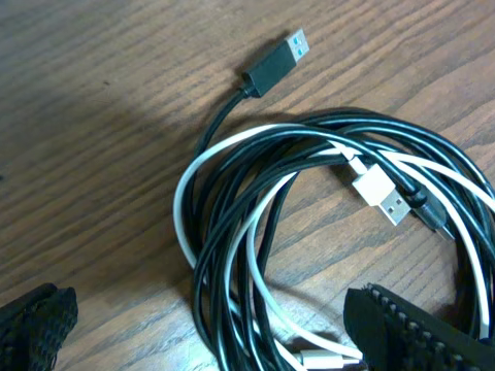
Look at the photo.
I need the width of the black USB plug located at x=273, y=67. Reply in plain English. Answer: The real width of the black USB plug located at x=273, y=67 is roughly 1.4 centimetres.
